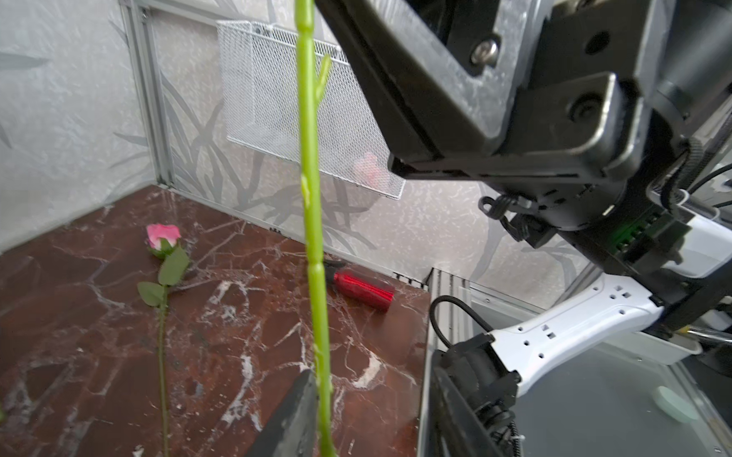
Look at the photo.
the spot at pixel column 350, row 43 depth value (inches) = 3.2
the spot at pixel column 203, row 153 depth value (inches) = 27.5
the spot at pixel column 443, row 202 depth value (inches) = 23.6
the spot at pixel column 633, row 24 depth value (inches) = 2.9
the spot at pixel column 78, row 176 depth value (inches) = 22.7
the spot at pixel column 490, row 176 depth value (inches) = 4.1
